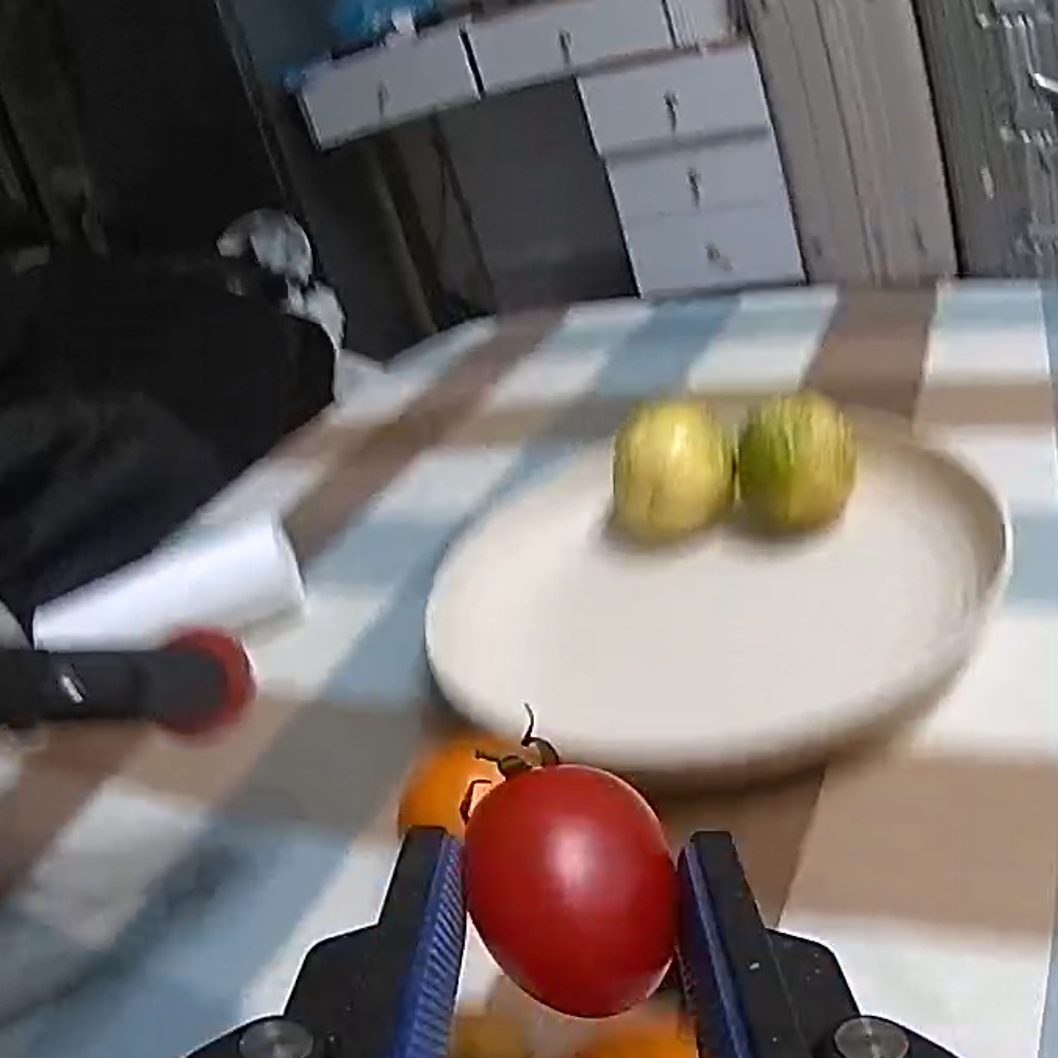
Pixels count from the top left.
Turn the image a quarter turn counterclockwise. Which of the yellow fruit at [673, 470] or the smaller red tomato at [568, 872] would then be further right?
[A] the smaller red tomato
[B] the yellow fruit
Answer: A
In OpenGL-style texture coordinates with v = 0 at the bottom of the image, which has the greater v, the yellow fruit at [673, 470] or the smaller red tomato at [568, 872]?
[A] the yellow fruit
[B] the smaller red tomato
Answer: A
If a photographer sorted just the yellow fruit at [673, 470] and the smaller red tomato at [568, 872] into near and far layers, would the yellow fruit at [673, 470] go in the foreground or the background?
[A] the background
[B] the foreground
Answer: A
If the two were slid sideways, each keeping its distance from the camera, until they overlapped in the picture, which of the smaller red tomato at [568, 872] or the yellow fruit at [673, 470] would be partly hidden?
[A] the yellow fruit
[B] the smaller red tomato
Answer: A
